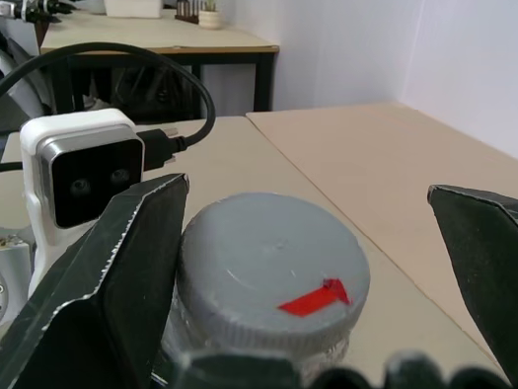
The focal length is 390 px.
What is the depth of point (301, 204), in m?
0.107
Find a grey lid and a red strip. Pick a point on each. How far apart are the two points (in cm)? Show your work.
Grey lid: pixel (260, 250), depth ≈ 9.0 cm
Red strip: pixel (333, 292), depth ≈ 8.4 cm
Gap in the image plane ≈ 1.8 cm
Depth gap = 9.0 - 8.4 = 0.6 cm
Straight-line distance = √(gap in the image plane² + depth gap²) = √(1.8² + 0.6²) = 1.9 cm
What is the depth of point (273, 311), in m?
0.078
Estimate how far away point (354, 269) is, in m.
0.091
